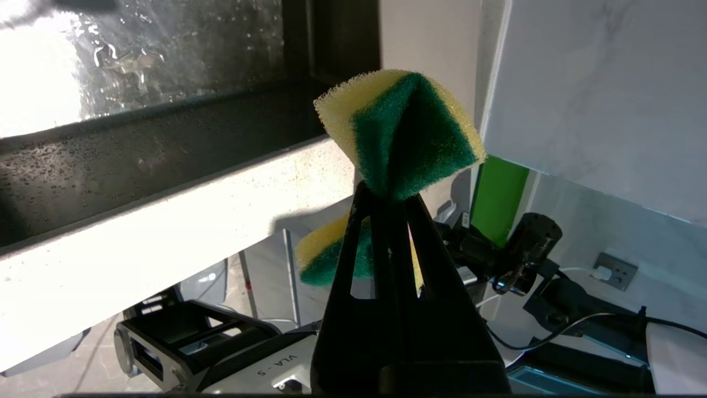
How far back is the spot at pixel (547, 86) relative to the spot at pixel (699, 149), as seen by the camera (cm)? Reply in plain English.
By about 11 centimeters.
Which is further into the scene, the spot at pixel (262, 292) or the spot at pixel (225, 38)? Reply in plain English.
The spot at pixel (262, 292) is the farther one.
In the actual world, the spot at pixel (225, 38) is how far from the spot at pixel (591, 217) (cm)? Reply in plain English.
Estimated: 102 centimeters.
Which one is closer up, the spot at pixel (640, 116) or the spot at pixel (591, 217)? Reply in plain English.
The spot at pixel (640, 116) is in front.
